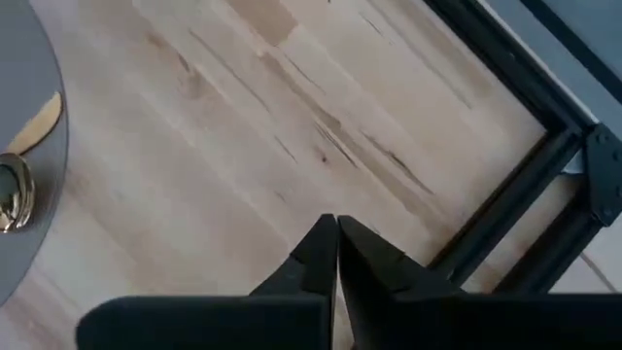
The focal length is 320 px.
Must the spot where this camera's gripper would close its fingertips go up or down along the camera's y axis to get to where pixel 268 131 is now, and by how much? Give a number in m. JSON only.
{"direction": "up", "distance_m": 0.054}

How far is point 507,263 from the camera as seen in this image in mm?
261

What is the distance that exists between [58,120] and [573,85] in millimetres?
429

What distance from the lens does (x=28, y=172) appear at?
21.8 cm

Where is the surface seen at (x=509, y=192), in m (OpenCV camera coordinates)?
(0.165, 0.014, 0.257)

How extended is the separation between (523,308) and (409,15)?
0.290 m

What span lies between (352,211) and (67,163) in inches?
8.64

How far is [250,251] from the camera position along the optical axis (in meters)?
0.243

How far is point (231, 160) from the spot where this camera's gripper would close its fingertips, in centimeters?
15.8

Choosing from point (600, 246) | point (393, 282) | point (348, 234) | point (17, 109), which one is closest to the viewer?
point (393, 282)

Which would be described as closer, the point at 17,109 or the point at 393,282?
the point at 393,282

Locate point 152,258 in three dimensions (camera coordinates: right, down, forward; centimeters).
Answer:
(-11.8, 6.1, 23.5)

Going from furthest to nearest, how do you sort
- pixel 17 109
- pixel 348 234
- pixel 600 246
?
pixel 600 246 > pixel 17 109 > pixel 348 234

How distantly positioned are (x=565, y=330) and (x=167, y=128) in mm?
255

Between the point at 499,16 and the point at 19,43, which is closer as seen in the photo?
the point at 19,43

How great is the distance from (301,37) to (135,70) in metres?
0.134

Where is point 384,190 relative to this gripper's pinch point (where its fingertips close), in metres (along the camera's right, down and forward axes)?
(0.051, -0.007, 0.149)

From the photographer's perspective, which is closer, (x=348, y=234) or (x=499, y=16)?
(x=348, y=234)

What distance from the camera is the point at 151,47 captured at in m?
0.246

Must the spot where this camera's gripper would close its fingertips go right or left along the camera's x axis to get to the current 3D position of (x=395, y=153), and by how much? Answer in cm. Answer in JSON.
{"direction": "right", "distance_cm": 6.1}

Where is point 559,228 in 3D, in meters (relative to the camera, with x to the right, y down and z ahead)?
(0.211, 0.044, 0.263)

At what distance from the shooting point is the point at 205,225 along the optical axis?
24.1 cm

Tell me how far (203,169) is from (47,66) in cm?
14.1

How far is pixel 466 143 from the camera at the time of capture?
269 millimetres

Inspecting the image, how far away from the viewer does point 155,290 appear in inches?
9.18

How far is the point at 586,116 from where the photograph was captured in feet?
0.896

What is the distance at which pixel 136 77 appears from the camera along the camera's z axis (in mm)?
243
